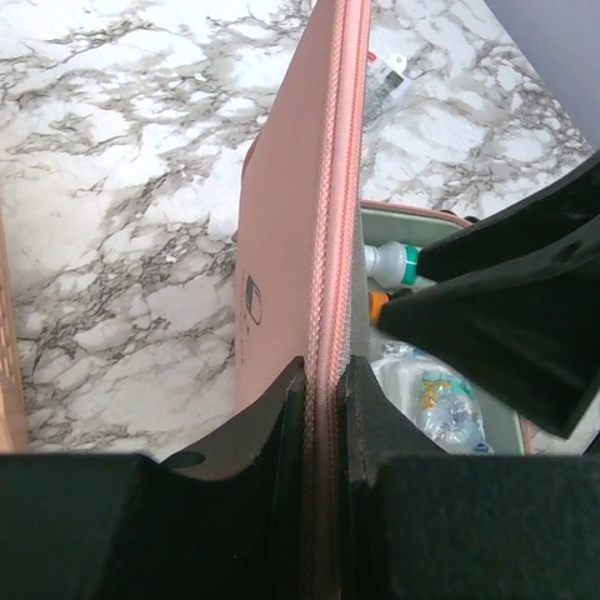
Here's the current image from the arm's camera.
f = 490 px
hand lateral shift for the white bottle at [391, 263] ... 47 millimeters to the right
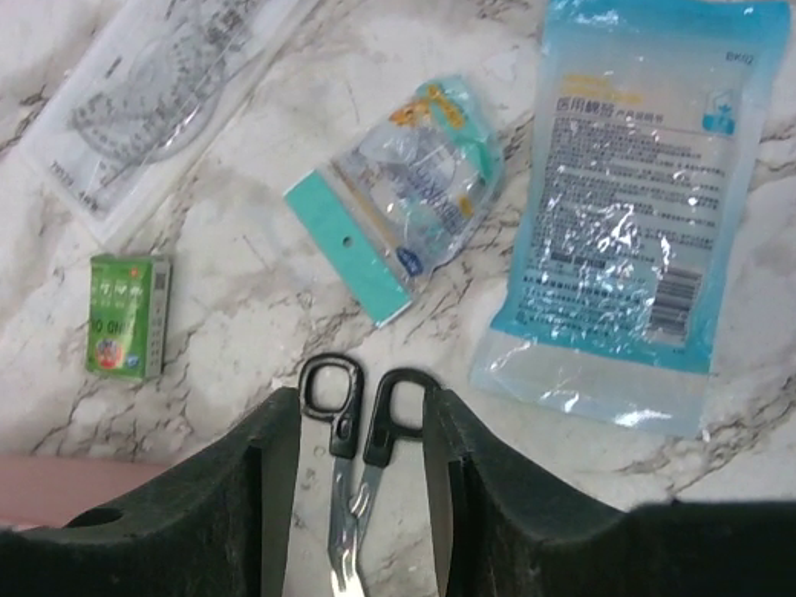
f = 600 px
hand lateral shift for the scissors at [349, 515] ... 11 millimeters to the left
